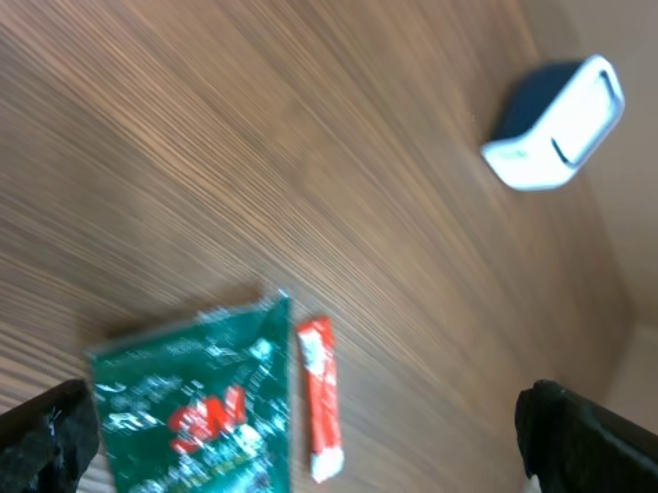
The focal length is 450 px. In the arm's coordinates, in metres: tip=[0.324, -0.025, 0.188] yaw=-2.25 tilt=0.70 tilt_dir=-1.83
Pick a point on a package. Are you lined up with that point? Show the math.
Package: pixel (193, 381)
Spot straight below the gripper: (91, 249)
Gap right in the image ≈ 0.050 m
Gap up in the image ≈ -0.089 m
Image right, in the arm's axes = (cos(yaw), sin(yaw)) = (cos(-2.25), sin(-2.25)) = (-0.628, -0.778)
Image up, in the arm's axes = (-sin(yaw), cos(yaw)) = (0.778, -0.628)
Move = gap right × image right + gap up × image up = 0.050 × (-0.628, -0.778) + (-0.089) × (0.778, -0.628) = (-0.101, 0.017) m
Goal = tip + move = (0.324, -0.025) + (-0.101, 0.017) = (0.223, -0.008) m
Length of the move = √((-0.101)² + 0.017²) = 0.102 m
Lined up (within 0.02 m)? 0.102 ≥ 0.02, so no
